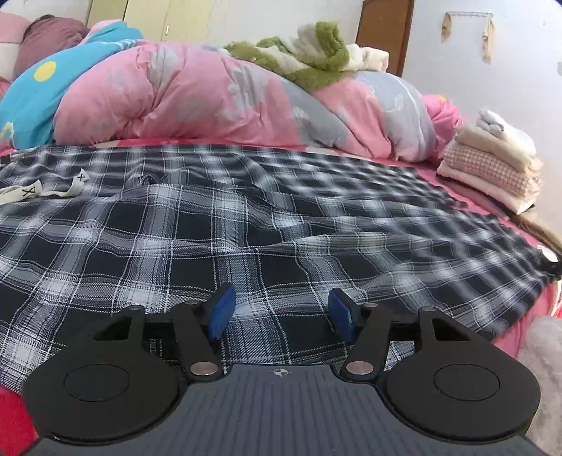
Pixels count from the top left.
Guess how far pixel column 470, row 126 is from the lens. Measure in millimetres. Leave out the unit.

549

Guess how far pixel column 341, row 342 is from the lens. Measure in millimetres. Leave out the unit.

140

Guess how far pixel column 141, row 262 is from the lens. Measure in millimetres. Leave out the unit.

162

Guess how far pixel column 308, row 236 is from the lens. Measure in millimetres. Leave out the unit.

236

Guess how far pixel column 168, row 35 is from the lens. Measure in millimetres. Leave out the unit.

1530

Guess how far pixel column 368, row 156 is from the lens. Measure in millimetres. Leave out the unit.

672

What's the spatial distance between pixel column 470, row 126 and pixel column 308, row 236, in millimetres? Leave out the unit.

657

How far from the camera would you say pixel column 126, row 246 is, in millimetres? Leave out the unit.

170

